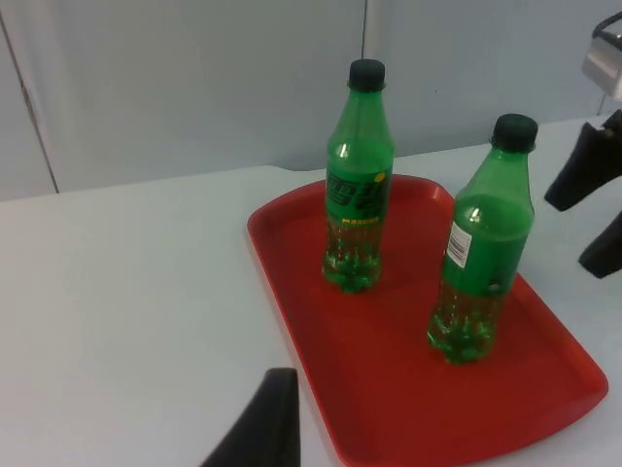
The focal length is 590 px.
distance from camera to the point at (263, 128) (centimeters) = 77.0
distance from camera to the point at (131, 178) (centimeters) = 76.2
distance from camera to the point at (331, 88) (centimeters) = 76.0
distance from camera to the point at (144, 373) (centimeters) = 54.3
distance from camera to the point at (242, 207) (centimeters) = 73.5
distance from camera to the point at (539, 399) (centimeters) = 52.8
